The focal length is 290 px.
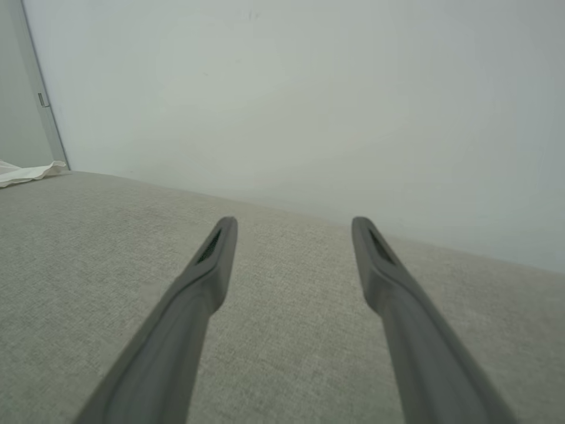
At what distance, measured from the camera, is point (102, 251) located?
0.819 ft

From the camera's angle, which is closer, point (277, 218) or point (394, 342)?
point (394, 342)

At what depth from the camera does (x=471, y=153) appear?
1.259 feet

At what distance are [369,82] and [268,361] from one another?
0.40 m

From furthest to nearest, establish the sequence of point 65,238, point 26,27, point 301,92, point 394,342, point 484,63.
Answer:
1. point 26,27
2. point 301,92
3. point 484,63
4. point 65,238
5. point 394,342

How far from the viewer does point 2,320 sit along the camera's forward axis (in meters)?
0.18

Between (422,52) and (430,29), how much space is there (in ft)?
0.09

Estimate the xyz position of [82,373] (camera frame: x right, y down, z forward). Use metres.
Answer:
(-0.103, 0.083, 0.146)

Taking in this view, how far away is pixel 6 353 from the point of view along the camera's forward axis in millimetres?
156

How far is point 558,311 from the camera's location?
18.8cm

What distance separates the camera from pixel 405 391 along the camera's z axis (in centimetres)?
6.3

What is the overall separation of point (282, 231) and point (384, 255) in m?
0.21

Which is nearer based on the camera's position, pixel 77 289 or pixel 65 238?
pixel 77 289

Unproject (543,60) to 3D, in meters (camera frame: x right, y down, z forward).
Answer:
(0.311, -0.181, 0.314)

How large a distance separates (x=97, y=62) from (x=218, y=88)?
1.106 ft

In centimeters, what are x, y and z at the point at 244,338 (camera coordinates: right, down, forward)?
(-2.2, 7.3, 16.6)

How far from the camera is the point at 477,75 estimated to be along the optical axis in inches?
13.74

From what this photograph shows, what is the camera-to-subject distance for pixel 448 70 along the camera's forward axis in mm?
361

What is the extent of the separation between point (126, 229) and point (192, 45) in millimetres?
396

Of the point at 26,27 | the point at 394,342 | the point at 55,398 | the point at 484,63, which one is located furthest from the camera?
the point at 26,27

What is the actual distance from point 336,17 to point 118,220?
0.39 m

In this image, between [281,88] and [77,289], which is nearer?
[77,289]

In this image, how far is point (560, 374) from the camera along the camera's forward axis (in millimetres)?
142
